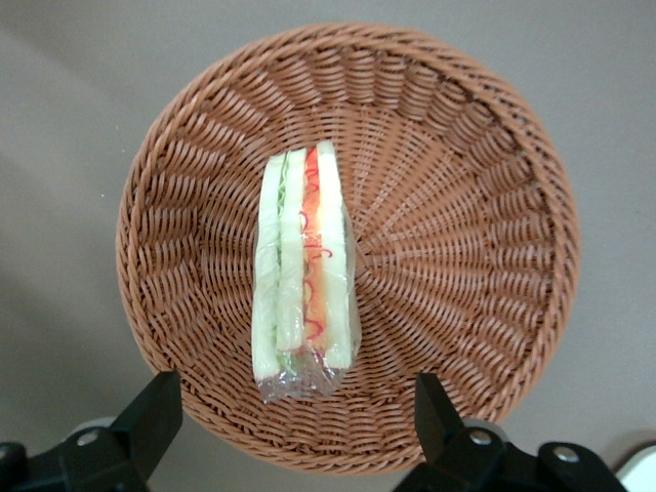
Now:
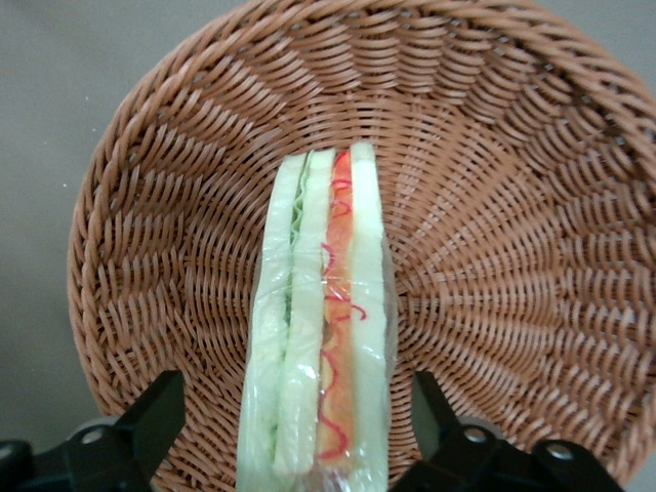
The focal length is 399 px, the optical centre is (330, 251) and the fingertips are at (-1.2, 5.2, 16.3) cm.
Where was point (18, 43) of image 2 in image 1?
[64, 91]
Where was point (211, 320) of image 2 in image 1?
[223, 289]
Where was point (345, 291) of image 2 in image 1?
[317, 240]
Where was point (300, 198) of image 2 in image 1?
[283, 184]
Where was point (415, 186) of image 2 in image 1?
[368, 170]
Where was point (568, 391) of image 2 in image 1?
[500, 316]
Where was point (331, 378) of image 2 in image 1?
[310, 294]
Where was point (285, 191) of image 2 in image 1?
[272, 180]
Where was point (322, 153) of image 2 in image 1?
[297, 152]
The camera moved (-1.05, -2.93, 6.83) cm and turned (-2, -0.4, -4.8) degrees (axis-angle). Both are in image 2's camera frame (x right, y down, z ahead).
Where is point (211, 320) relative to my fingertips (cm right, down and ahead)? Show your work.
Same point in image 1: (223, 289)
Lens distortion: small
Without the rotation = (223, 289) rotated by (2, 0.4, 4.8) degrees = (224, 266)
Disparity in y = 266 - 320 = -54 px
Pixels from centre = 266 - 251 = 15 px
Depth = (focal length × move down - pixels from centre × move ahead) / disparity = (399 × (-2.93) - 15 × 6.83) / (-54) = (-1169.07 - 102.45) / (-54) = -1271.52 / (-54) = 23.5 cm
Right of the camera = (x - centre x) × depth / focal length = (211 - 330) × 23.5 / 399 = -7.0 cm
Down from the camera = (y - centre y) × depth / focal length = (320 - 251) × 23.5 / 399 = 4.1 cm
From the fingertips = (right, down, depth) - fingertips = (-7.0, 4.1, 23.5) - (-1.2, 5.2, 16.3) = (-5.8, -1.1, 7.2) cm
Between the fingers? no
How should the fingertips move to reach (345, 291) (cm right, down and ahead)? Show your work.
Same point in image 1: (317, 240)
Lens distortion: small
Without the rotation = (317, 240) rotated by (2, 0.4, 4.8) degrees = (321, 225)
Disparity in y = 225 - 291 = -66 px
Pixels from centre = 225 - 251 = -26 px
Depth = (focal length × move down - pixels from centre × move ahead) / disparity = (399 × (-2.93) - (-26) × 6.83) / (-66) = (-1169.07 - (-177.58)) / (-66) = -991.49 / (-66) = 15.0 cm
Right of the camera = (x - centre x) × depth / focal length = (345 - 330) × 15.0 / 399 = 0.6 cm
Down from the camera = (y - centre y) × depth / focal length = (291 - 251) × 15.0 / 399 = 1.5 cm
From the fingertips = (right, down, depth) - fingertips = (0.6, 1.5, 15.0) - (-1.2, 5.2, 16.3) = (1.8, -3.7, -1.3) cm
Between the fingers? no
